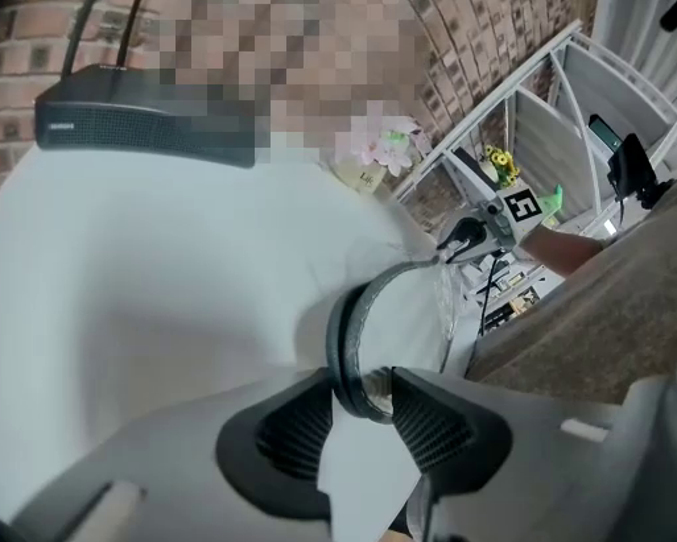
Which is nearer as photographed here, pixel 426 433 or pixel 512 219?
pixel 426 433

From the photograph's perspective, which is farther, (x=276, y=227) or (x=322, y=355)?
(x=276, y=227)

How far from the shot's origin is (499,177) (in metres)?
0.630

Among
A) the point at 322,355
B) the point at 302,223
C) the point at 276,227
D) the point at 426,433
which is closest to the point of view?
the point at 426,433

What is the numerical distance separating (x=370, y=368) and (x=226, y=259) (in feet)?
0.412

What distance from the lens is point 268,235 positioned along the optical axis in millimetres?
183

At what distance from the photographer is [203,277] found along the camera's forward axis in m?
0.123

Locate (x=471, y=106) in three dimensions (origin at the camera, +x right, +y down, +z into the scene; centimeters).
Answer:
(50.5, -65.3, 54.0)

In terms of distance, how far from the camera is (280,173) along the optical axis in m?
0.270

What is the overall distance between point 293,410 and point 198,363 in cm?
6.3

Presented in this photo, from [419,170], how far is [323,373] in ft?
2.702

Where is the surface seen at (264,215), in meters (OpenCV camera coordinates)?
(-0.076, -0.056, 0.196)

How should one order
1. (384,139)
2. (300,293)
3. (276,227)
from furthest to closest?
(384,139) > (276,227) > (300,293)

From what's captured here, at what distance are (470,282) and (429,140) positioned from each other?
0.853 meters

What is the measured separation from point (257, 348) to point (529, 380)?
0.873ft

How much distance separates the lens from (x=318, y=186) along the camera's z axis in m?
0.322

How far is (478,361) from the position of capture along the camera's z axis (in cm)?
24.6

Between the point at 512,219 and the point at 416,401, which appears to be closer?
the point at 416,401

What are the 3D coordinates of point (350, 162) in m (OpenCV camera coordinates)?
(0.022, -0.226, 0.385)

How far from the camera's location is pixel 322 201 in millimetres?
294

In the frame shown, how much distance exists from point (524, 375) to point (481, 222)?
0.842 feet

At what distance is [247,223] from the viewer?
0.176 meters

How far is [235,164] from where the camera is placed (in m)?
0.211
